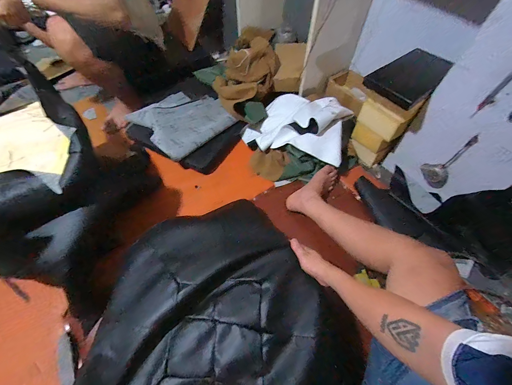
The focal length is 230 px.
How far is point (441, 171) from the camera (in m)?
0.74
